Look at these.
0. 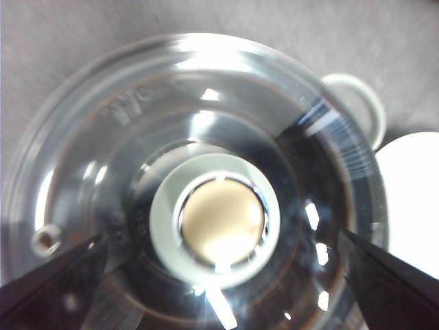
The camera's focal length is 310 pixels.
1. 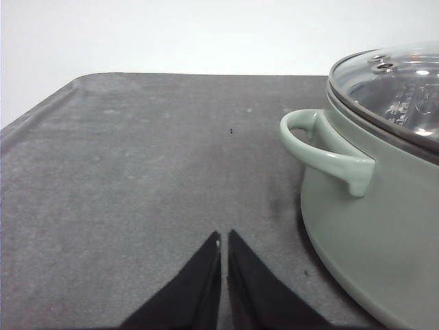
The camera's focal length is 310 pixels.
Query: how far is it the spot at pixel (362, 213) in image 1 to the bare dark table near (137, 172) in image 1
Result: 27.4 centimeters
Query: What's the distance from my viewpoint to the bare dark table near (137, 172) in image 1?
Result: 38.2 centimeters
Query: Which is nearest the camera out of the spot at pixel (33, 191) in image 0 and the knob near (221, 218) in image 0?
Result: the knob near (221, 218) in image 0
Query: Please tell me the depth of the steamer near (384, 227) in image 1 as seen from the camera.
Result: 17.2 centimeters
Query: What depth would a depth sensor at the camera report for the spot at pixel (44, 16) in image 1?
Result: 67.0 centimeters
